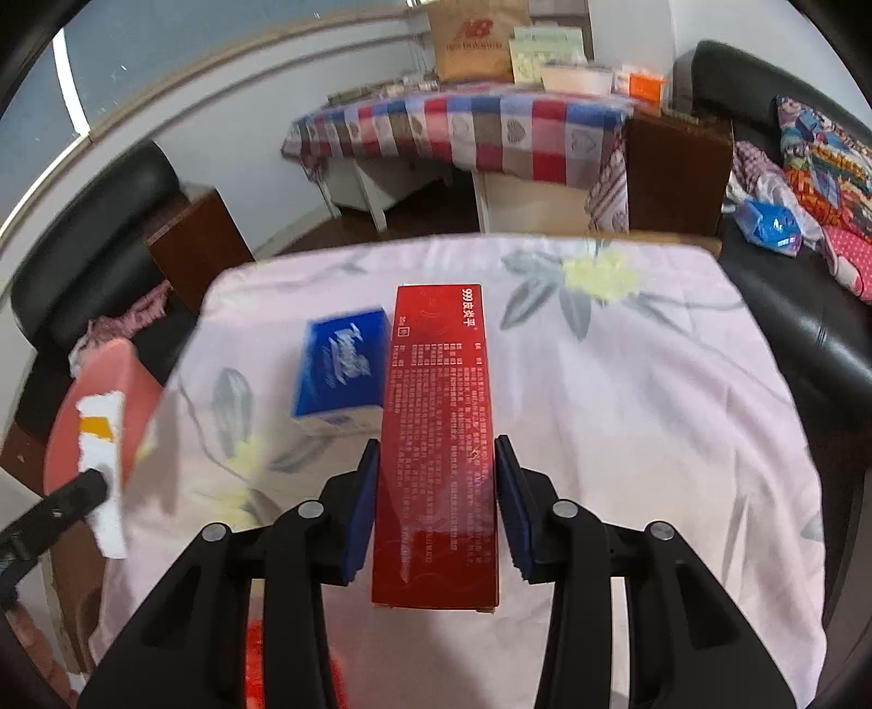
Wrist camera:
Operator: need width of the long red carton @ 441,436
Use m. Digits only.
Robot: 0.039
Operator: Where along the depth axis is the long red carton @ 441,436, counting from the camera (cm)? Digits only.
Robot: 11.2
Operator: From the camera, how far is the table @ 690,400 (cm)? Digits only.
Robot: 14.7
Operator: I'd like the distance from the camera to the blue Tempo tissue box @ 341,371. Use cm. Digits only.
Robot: 18.0
